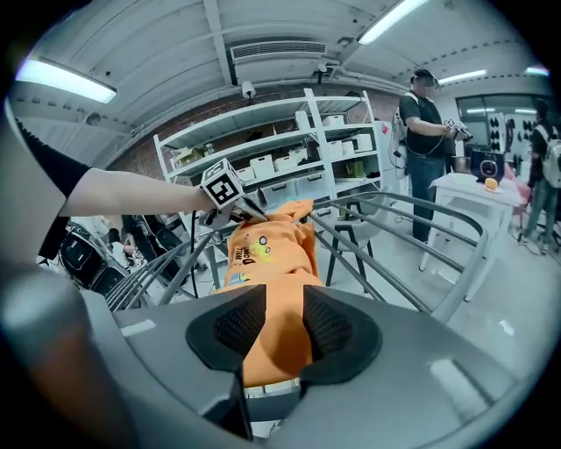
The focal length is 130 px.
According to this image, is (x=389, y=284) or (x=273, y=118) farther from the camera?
(x=273, y=118)

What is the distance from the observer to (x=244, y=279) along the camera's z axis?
182mm

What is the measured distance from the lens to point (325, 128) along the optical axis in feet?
4.71

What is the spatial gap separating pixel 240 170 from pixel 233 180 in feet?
4.27

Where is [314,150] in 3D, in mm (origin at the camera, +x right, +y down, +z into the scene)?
(539, -1197, 2054)

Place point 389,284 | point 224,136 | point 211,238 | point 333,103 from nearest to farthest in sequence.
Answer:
point 211,238
point 389,284
point 333,103
point 224,136

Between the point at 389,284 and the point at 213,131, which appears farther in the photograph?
the point at 213,131

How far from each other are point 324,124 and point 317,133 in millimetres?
300

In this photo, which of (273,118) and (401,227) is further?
(273,118)

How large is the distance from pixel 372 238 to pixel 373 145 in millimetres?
1489

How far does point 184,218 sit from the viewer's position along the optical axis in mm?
1433

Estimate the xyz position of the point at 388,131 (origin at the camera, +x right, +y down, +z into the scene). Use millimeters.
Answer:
(1791, -1517, 1607)

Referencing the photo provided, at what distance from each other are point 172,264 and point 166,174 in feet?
4.01

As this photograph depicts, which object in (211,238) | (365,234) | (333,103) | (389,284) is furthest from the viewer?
(333,103)

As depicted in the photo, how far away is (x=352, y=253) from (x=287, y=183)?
1.10 meters

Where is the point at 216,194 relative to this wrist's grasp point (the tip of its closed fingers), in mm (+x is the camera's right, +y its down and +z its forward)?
(-126, -107, 143)

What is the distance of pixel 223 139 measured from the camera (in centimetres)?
177.8

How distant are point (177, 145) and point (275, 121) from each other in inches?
58.48

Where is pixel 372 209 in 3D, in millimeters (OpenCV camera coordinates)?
(706, -93, 913)

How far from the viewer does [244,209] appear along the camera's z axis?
0.30m

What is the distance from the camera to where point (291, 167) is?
1556mm

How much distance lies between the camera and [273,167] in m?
1.48

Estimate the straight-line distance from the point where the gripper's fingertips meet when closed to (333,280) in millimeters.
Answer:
1229

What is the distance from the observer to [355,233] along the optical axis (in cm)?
72.5

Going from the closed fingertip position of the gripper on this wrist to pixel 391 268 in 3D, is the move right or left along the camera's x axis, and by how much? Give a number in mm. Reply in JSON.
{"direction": "right", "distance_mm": 1022}

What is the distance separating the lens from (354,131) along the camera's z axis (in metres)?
1.87

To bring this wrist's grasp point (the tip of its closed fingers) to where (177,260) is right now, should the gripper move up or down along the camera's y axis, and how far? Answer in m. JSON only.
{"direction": "down", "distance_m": 0.543}
